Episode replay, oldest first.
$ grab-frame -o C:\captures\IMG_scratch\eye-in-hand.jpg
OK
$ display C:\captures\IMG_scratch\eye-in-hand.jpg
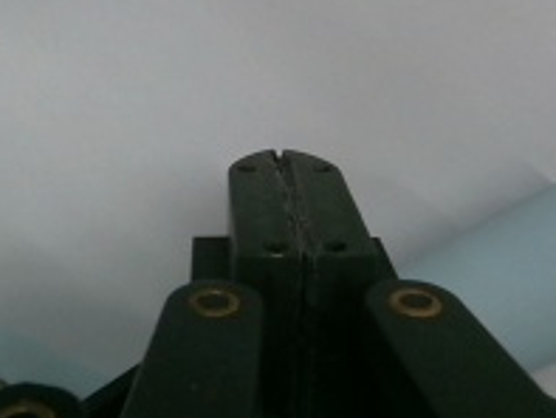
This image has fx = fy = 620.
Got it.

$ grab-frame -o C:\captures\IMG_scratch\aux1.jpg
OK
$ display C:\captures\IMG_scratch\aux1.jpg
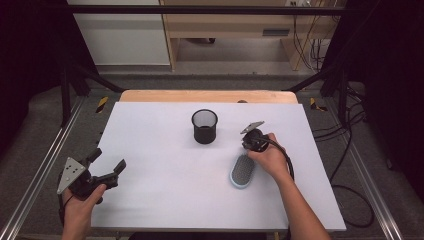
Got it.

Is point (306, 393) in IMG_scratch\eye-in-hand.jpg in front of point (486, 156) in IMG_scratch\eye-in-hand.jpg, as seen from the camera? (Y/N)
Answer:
Y
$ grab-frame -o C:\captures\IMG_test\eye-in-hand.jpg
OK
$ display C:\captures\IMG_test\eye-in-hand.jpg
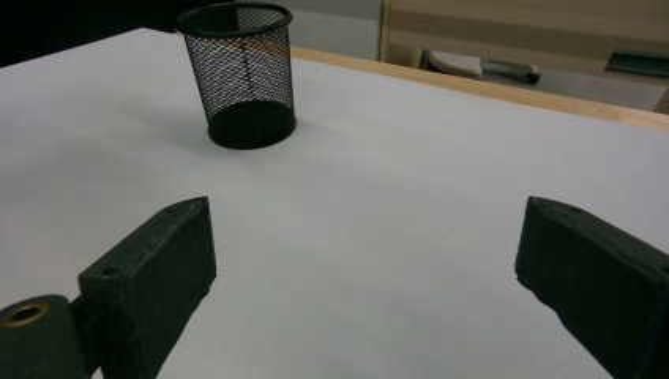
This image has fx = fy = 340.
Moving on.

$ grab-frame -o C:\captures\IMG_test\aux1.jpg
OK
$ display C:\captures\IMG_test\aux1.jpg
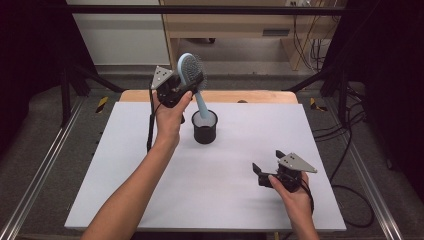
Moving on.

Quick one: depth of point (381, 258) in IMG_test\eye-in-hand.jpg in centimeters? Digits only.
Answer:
21
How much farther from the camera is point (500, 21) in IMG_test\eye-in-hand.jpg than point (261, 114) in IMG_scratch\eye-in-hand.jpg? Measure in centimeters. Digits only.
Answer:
108
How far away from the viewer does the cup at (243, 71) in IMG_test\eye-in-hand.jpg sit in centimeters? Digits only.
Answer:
26
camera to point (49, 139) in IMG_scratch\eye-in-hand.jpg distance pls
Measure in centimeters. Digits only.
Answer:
12
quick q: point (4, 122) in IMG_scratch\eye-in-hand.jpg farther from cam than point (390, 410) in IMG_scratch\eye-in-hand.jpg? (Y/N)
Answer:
Y
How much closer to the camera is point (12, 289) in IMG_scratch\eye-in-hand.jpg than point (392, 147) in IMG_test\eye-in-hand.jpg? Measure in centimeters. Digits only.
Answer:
19
